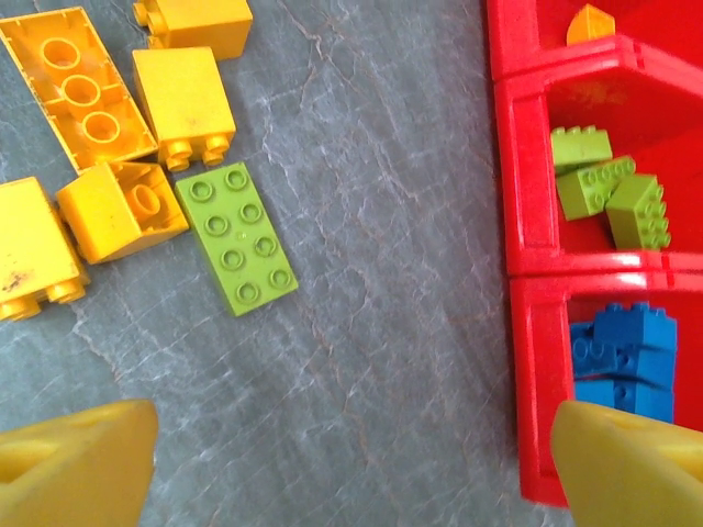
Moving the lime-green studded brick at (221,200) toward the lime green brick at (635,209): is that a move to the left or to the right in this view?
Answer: Right.
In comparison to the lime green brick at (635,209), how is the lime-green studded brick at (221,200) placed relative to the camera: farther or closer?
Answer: Closer.
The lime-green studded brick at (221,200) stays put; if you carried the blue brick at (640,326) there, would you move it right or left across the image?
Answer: Left.
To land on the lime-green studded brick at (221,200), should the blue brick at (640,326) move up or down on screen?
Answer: Up.
